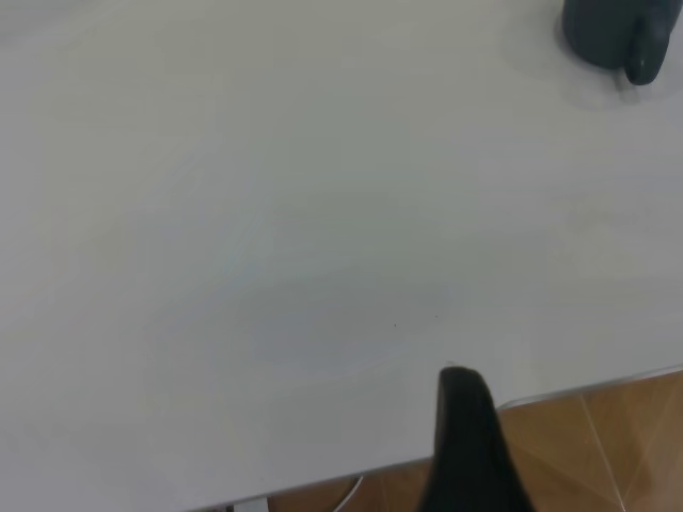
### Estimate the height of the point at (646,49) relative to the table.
around 1.9 in

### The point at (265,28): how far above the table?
around 0.0 in

